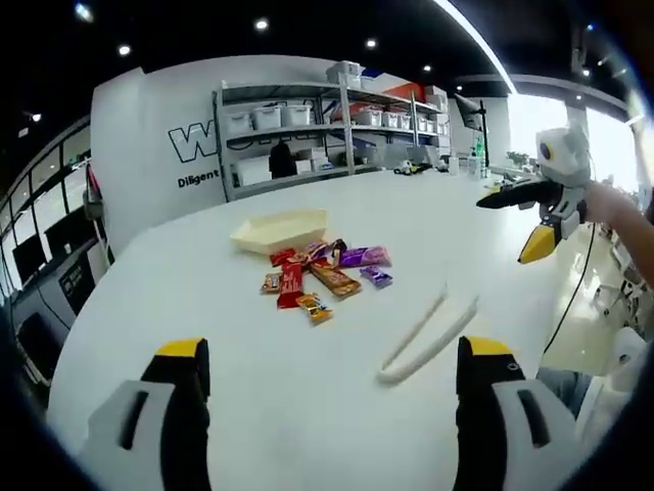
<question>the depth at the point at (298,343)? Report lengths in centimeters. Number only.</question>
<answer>18.9</answer>
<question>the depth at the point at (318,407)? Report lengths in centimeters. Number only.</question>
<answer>12.6</answer>
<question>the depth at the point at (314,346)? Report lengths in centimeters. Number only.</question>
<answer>18.4</answer>
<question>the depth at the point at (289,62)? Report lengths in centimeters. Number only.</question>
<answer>217.8</answer>
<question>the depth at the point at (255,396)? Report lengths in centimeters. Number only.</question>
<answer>13.5</answer>
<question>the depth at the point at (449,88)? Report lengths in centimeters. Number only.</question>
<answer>370.3</answer>
